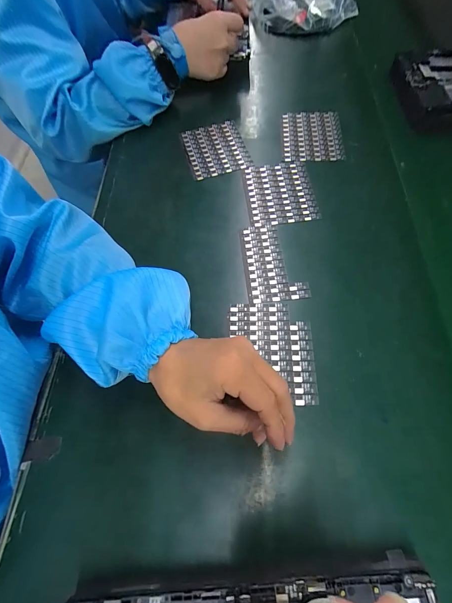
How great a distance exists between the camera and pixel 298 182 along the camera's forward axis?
375 millimetres

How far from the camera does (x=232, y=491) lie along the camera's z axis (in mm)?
245

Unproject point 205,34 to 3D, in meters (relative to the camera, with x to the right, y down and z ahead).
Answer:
(-0.034, -0.441, 0.481)

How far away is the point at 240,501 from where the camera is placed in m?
0.242

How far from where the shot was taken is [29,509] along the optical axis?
0.242 meters

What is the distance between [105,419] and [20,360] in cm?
8.9

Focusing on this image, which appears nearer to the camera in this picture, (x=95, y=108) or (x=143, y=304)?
(x=143, y=304)

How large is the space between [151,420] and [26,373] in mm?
112

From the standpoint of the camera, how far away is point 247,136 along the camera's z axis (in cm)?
42.7

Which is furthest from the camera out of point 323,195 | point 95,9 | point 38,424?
point 95,9

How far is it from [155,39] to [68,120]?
165 millimetres

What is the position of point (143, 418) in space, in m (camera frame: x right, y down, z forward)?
(-0.077, 0.108, 0.269)

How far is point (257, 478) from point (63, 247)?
0.265 metres

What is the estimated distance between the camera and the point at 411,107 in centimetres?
41.1

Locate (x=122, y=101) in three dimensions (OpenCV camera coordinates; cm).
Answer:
(-14.8, -28.5, 41.5)

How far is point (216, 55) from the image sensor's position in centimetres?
45.9

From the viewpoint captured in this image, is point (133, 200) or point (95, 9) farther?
point (95, 9)

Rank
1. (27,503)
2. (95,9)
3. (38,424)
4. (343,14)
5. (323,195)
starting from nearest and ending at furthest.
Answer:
(27,503) < (38,424) < (323,195) < (95,9) < (343,14)

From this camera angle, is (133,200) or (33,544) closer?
(33,544)

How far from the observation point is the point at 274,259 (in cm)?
32.7

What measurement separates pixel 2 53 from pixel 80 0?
17.5cm

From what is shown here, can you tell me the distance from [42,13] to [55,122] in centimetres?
12.5

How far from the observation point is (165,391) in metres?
0.220
